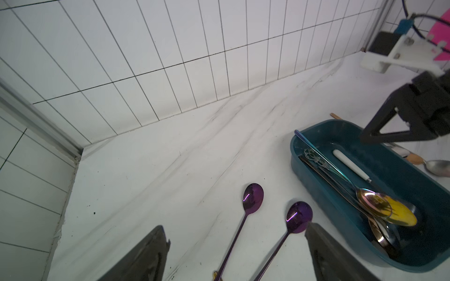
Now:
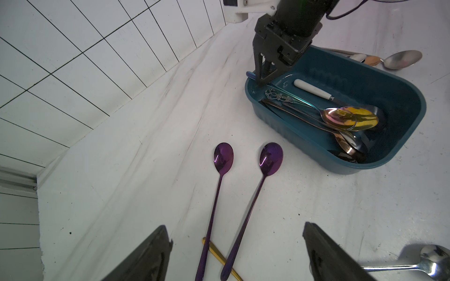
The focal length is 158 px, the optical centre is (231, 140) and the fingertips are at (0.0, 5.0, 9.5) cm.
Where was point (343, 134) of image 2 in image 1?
[377, 221]
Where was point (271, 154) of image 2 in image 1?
[302, 214]
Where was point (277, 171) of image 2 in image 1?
[302, 232]
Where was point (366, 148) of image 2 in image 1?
[399, 245]
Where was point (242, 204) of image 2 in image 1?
[261, 252]
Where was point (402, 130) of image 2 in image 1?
[442, 243]
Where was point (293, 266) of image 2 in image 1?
out of view
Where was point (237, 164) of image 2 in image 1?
[264, 209]
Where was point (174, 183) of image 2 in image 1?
[200, 204]
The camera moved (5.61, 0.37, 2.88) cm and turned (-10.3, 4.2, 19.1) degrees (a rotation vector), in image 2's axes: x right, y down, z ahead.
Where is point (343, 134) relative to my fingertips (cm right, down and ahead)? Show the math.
Same point in image 1: (377, 221)
Lens distortion: small
With the camera's turn undone = (377, 221) rotated by (10.3, -4.2, -19.1) degrees = (363, 141)
Disparity in x = 363 - 343 = 20 px
Pixels from centre = 363 - 231 = 132 px
Depth = (focal length * move right - pixels from centre * move ahead) / disparity = (158 * 5.61 - 132 * 2.88) / 20 = (886.38 - 380.16) / 20 = 506.22 / 20 = 25.3 cm
Right of the camera = (x - centre x) * depth / focal length = (343 - 231) * 25.3 / 158 = 17.9 cm
Down from the camera = (y - centre y) * depth / focal length = (134 - 140) * 25.3 / 158 = -1.0 cm
Offset = (right, down, depth) - fingertips = (17.9, -1.0, 25.3) - (0.0, 5.0, 9.5) = (17.9, -6.0, 15.8) cm
Would the fingertips close on that exact spot? no
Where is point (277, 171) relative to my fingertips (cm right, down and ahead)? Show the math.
Same point in image 1: (302, 232)
Lens distortion: small
With the camera's turn undone = (302, 232) rotated by (10.3, -4.2, -19.1) degrees = (303, 173)
Disparity in x = 303 - 277 = 26 px
Pixels from centre = 303 - 231 = 72 px
Depth = (focal length * move right - pixels from centre * move ahead) / disparity = (158 * 5.61 - 72 * 2.88) / 26 = (886.38 - 207.36) / 26 = 679.02 / 26 = 26.1 cm
Right of the camera ~ 7.5 cm
Down from the camera ~ 4.7 cm
Offset = (right, down, depth) - fingertips = (7.5, 4.7, 26.1) - (0.0, 5.0, 9.5) = (7.5, -0.3, 16.6) cm
Would the fingertips close on that exact spot? no
